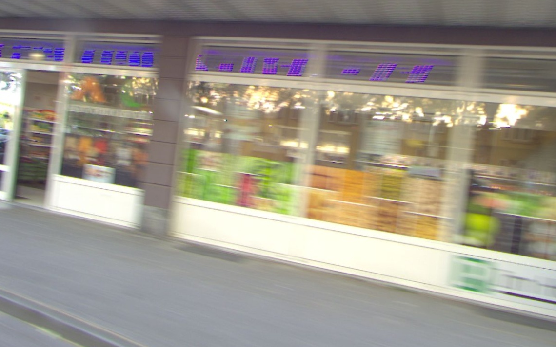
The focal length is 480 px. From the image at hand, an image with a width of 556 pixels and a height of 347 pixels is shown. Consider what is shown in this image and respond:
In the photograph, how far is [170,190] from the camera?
23.7ft

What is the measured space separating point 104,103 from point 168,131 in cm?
165

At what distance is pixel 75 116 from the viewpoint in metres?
8.21

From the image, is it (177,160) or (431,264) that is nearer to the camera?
(431,264)

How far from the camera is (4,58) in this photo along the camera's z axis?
32.7 feet

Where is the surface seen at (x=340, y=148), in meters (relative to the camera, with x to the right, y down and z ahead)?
(3.34, -1.30, 25.47)

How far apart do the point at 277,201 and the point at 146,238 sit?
6.85 ft

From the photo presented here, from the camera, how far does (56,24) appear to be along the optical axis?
26.9ft

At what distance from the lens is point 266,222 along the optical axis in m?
6.78

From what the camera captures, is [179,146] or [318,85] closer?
[318,85]

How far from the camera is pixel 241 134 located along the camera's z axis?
275 inches

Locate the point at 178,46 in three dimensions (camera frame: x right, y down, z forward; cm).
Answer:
(-148, -182, 724)

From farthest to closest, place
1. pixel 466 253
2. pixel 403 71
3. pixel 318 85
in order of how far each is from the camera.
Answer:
pixel 403 71, pixel 318 85, pixel 466 253

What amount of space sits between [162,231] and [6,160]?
345 cm

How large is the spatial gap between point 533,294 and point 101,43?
733 cm

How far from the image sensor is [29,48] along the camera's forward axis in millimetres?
9742

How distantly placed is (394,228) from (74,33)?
19.9 feet

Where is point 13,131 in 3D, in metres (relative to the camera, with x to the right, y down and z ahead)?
(-4.69, -0.72, 8.69)

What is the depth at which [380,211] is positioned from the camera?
6145mm

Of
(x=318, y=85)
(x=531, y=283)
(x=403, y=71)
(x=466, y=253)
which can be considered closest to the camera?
(x=531, y=283)

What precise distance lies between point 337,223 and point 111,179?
12.4ft

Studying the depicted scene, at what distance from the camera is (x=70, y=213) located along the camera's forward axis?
8141mm
